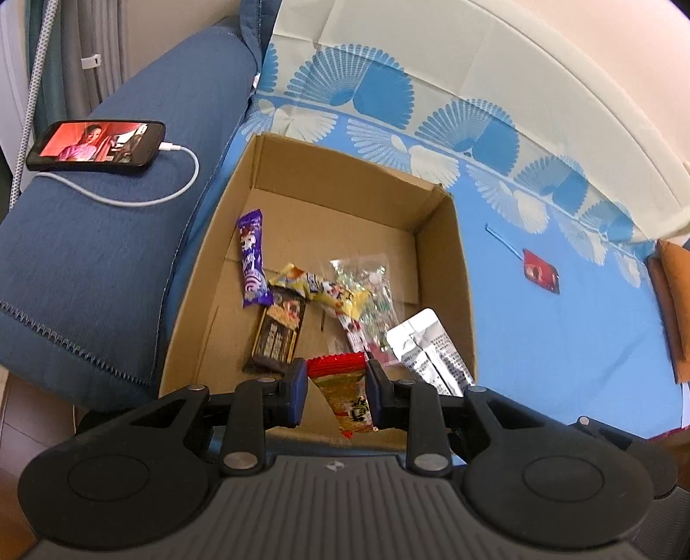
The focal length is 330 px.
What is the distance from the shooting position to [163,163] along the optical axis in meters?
0.288

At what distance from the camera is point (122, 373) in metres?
0.230

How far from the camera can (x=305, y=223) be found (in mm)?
456

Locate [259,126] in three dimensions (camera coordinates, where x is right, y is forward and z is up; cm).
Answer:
(-17.0, 58.5, 31.0)

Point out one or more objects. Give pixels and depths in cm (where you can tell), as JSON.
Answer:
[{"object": "orange cushion", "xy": [678, 310]}, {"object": "purple bar", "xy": [251, 257], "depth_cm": 37.0}, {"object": "red-and-yellow snack packet", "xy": [346, 397], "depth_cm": 14.2}, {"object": "small red packet", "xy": [539, 271], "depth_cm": 62.1}, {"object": "phone", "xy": [98, 144], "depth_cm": 23.8}, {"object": "open cardboard box", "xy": [442, 240], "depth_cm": 43.1}]

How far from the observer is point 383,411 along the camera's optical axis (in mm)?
94

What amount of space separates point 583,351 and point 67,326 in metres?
0.829

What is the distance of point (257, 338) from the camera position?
1.085 ft

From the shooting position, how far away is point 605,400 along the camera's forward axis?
19.71 inches

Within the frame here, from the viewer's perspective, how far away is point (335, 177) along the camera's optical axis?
43.3 centimetres

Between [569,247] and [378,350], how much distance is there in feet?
2.253

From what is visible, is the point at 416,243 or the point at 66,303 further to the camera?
the point at 416,243

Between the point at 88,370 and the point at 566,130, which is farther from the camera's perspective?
the point at 566,130

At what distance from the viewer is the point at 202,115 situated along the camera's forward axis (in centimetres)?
36.8

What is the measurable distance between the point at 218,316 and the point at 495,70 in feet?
2.352

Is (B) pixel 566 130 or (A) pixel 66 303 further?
(B) pixel 566 130

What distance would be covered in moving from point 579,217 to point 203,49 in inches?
42.21

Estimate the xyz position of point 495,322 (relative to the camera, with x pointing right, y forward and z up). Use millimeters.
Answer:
(260, 512, -71)
